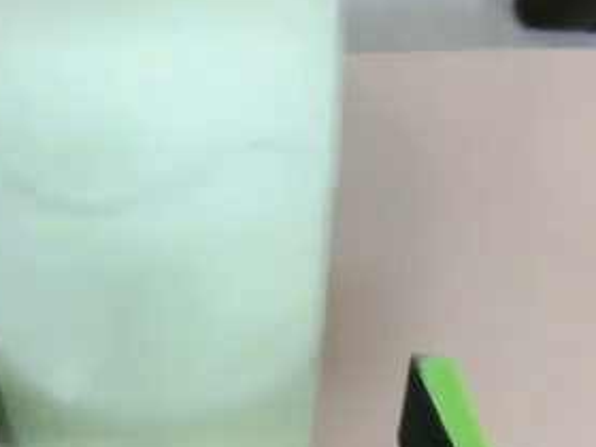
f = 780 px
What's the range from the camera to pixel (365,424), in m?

about 0.210 metres

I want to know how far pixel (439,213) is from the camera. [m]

about 0.210 metres

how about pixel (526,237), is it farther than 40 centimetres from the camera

no

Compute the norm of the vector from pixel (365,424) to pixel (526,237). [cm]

about 6.8 centimetres

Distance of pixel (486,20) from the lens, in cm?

about 112.2 centimetres

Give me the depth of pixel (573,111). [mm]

about 216 millimetres

